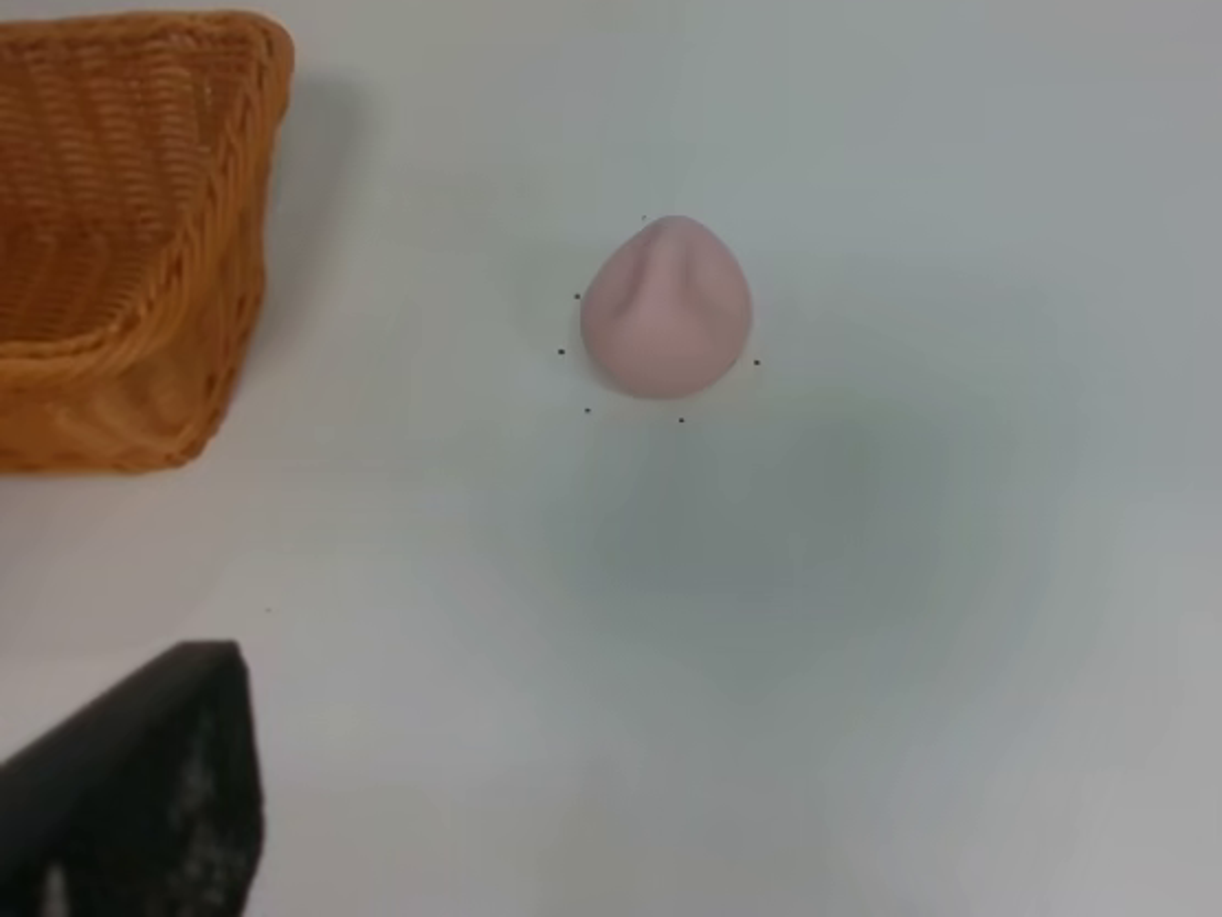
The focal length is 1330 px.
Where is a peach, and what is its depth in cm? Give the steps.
Position in the image: (664, 308)
Edge pixels: (604, 377), (730, 251)
Apparent size = sqrt((730 - 604)^2 + (377 - 251)^2) = 178 px
Physical size ≈ 6.8 cm
Depth = focal length * physical size / apparent size = 1330 * 6.8 / 178 = 50.8 cm
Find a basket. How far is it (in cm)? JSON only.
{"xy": [121, 225], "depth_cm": 55.8}
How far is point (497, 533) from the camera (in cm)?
45.5
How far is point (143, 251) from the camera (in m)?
0.551
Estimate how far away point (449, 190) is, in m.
0.569
